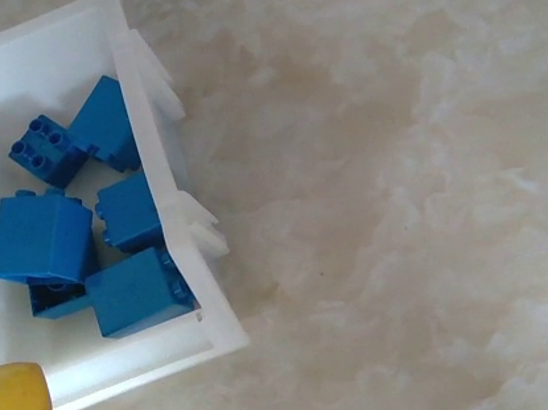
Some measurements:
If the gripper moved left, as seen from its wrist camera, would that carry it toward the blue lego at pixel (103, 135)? yes
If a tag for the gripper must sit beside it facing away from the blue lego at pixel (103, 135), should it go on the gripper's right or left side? right
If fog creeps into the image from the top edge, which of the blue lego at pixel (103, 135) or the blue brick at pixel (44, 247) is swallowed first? the blue lego
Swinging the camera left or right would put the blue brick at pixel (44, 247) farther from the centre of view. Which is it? right
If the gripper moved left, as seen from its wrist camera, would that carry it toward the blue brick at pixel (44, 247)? yes
